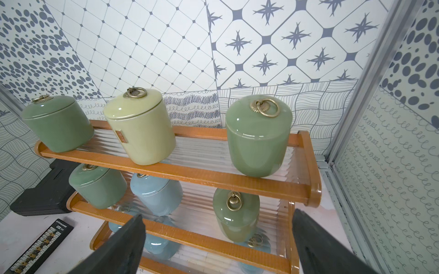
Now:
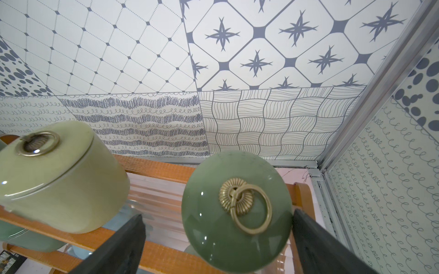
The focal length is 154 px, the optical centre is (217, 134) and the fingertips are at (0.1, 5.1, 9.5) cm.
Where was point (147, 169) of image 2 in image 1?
[187, 131]
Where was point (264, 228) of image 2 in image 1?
[276, 114]
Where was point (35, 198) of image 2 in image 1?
[128, 124]
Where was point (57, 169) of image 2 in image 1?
[146, 106]
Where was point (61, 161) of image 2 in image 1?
[146, 103]
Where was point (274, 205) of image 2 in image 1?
[281, 107]
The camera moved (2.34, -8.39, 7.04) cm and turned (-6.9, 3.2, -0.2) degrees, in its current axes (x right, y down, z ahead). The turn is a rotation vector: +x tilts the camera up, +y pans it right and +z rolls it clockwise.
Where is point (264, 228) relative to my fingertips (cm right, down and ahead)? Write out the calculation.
Match in image 1: (276, 114)
Lens distortion: small
Corrected for the turn = (276, 114) rotated by (6.9, -3.2, 0.2) degrees = (268, 96)
Disparity in y = 96 - 228 = -132 px
Pixels from centre = 96 - 134 = -38 px
Depth = (focal length · move down - pixels from centre · move ahead) / disparity = (154 · (-8.39) - (-38) · 7.04) / (-132) = (-1292.06 - (-267.52)) / (-132) = -1024.54 / (-132) = 7.8 cm
Right of the camera ≈ 2.4 cm
Down from the camera ≈ 4.4 cm
Offset = (right, down, depth) - fingertips = (2.4, 4.4, 7.8) - (0.1, 5.1, 9.5) = (2.3, -0.7, -1.7) cm
If I closed now, would that point be between the fingertips? maybe
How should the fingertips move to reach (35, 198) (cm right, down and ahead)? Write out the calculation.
Match in image 1: (128, 124)
Lens distortion: small
Corrected for the turn = (128, 124) rotated by (6.9, -3.2, 0.2) degrees = (115, 104)
Disparity in y = 104 - 198 = -94 px
Pixels from centre = 104 - 134 = -30 px
Depth = (focal length · move down - pixels from centre · move ahead) / disparity = (154 · (-8.39) - (-30) · 7.04) / (-94) = (-1292.06 - (-211.2)) / (-94) = -1080.86 / (-94) = 11.5 cm
Right of the camera ≈ -13.6 cm
Down from the camera ≈ 4.5 cm
Offset = (right, down, depth) - fingertips = (-13.6, 4.5, 11.5) - (0.1, 5.1, 9.5) = (-13.7, -0.6, 2.0) cm
If I closed now, would that point be between the fingertips? no
